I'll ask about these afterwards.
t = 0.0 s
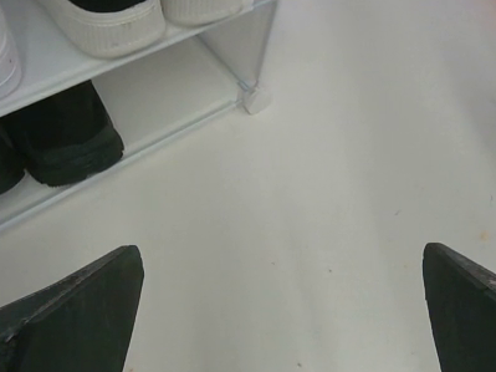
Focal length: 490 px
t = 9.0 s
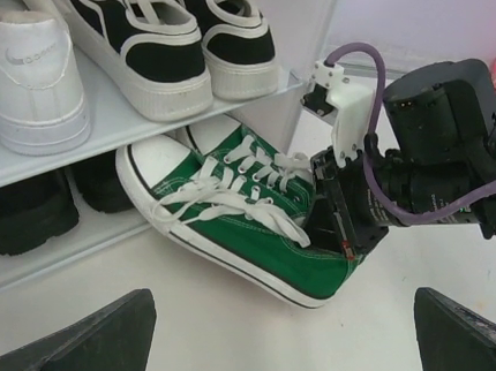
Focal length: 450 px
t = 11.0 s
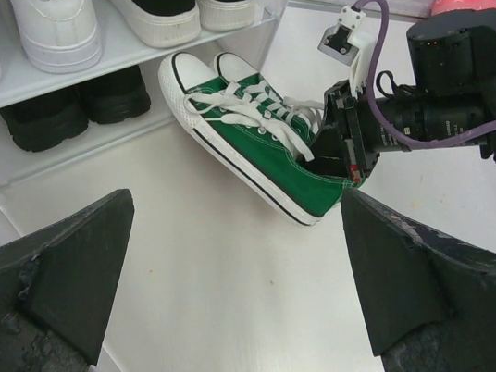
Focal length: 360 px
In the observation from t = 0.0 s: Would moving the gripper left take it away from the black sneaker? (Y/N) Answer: N
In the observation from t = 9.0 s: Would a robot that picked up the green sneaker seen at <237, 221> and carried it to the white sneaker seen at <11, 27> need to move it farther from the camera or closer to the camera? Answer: closer
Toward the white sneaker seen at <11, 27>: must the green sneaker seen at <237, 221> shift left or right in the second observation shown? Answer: left
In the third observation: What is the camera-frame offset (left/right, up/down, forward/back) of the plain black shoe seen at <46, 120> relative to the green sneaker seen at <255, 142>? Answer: left by 24.5 centimetres, up by 2.8 centimetres, forward by 2.8 centimetres
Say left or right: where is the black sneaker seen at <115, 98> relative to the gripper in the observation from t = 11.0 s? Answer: left
